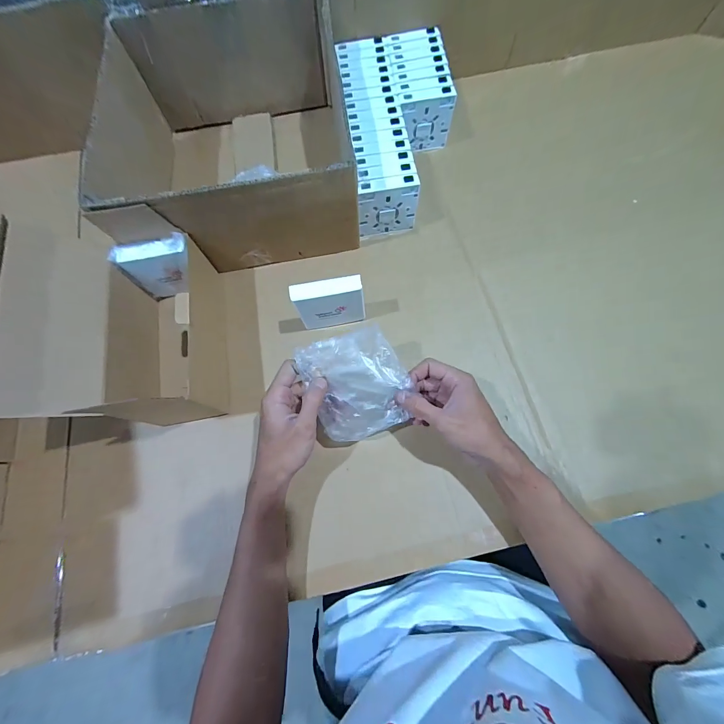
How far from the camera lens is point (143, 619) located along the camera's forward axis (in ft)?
1.171

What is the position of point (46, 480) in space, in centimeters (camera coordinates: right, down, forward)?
(-39.6, 14.9, 41.7)

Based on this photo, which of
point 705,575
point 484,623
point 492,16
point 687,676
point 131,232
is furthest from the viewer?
point 705,575

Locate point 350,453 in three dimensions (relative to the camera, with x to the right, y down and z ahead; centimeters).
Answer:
(-1.5, 11.4, 41.6)

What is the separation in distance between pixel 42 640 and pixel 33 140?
2.824 ft

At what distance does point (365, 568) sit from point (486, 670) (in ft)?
0.473

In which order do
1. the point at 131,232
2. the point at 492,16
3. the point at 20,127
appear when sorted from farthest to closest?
the point at 20,127 > the point at 492,16 > the point at 131,232

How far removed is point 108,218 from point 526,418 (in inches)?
22.35

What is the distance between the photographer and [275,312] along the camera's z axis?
0.489 meters

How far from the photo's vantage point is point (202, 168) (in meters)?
0.652

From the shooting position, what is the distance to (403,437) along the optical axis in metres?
0.469

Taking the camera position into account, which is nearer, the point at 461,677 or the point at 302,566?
the point at 461,677

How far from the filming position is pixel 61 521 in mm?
404

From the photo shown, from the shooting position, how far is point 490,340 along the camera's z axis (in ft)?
1.503

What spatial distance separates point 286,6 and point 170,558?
745 millimetres

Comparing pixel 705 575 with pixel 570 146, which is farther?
pixel 705 575

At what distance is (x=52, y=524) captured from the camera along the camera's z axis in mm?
403

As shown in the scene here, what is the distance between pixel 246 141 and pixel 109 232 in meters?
0.312

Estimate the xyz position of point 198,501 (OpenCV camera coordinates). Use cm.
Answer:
(-20.0, 17.2, 40.7)

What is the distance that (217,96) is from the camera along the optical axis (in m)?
0.547

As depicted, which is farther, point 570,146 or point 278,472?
point 570,146

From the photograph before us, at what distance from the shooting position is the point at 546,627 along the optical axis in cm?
35.2

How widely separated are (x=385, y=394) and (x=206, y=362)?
0.241 m
